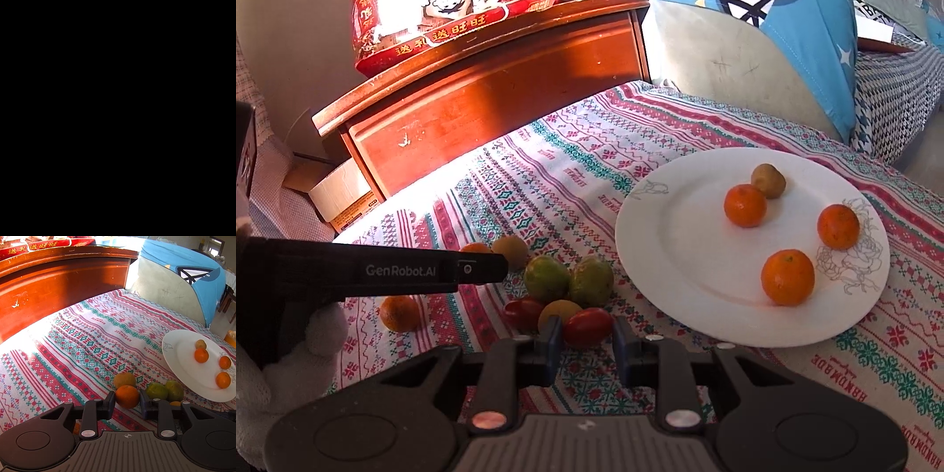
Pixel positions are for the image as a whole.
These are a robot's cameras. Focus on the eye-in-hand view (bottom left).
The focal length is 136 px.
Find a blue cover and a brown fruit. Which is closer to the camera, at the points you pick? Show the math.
Blue cover: pixel (206, 292), depth ≈ 31.1 cm
Brown fruit: pixel (124, 379), depth ≈ 17.6 cm
Compare the depths: 17.6 < 31.1
Closer to the camera: brown fruit
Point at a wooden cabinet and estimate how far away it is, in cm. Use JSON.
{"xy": [46, 290], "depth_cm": 21.5}
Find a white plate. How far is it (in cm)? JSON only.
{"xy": [186, 366], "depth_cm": 23.8}
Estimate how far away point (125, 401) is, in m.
0.135
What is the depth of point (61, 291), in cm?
24.7
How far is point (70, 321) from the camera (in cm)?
26.0
